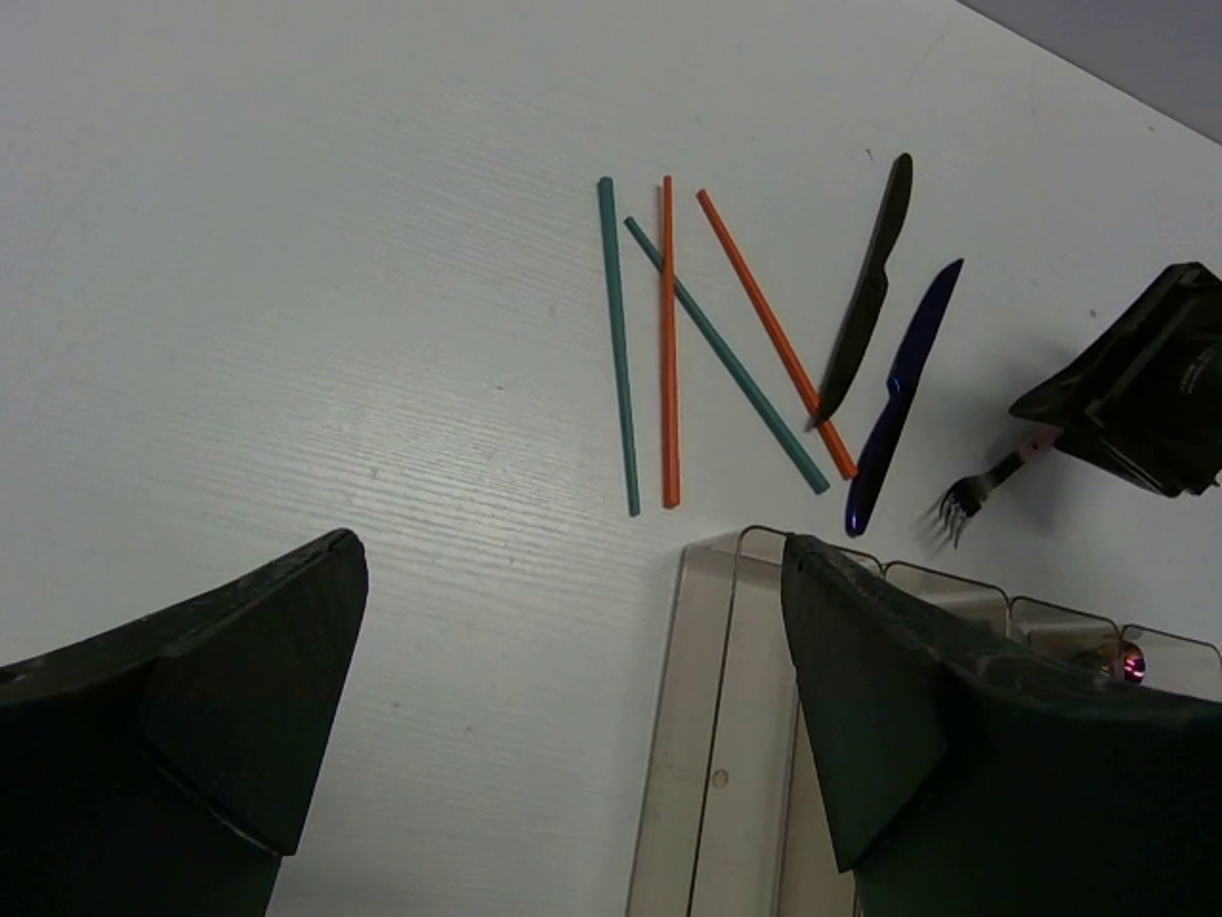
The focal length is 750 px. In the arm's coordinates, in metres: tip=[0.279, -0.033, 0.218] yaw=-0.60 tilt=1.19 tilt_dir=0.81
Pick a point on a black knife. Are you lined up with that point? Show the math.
Black knife: pixel (871, 281)
Where the gripper would land if lowered vertically: (420, 618)
Gap right in the picture ~ 0.257 m
Gap up in the picture ~ 0.210 m
Picture right, in the arm's axes = (cos(yaw), sin(yaw)) = (cos(-0.60), sin(-0.60)) = (0.825, -0.565)
Picture up, in the arm's axes = (-sin(yaw), cos(yaw)) = (0.565, 0.825)
Move = gap right * picture right + gap up * picture up = 0.257 * (0.825, -0.565) + 0.210 * (0.565, 0.825) = (0.331, 0.028) m
Goal = tip + move = (0.279, -0.033) + (0.331, 0.028) = (0.610, -0.005) m
Distance to move = sqrt(0.331**2 + 0.028**2) = 0.332 m
Lined up (within 0.02 m)? 0.332 >= 0.02, so no
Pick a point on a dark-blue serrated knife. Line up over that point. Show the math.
Dark-blue serrated knife: pixel (927, 319)
Where the gripper would land if lowered vertically: (420, 618)
Gap right in the picture ~ 0.302 m
Gap up in the picture ~ 0.193 m
Picture right, in the arm's axes = (cos(yaw), sin(yaw)) = (cos(-0.60), sin(-0.60)) = (0.825, -0.565)
Picture up, in the arm's axes = (-sin(yaw), cos(yaw)) = (0.565, 0.825)
Move = gap right * picture right + gap up * picture up = 0.302 * (0.825, -0.565) + 0.193 * (0.565, 0.825) = (0.358, -0.011) m
Goal = tip + move = (0.279, -0.033) + (0.358, -0.011) = (0.637, -0.044) m
Distance to move = sqrt(0.358**2 + (-0.011)**2) = 0.358 m
Lined up before moving (within 0.02 m)? 0.358 >= 0.02, so no
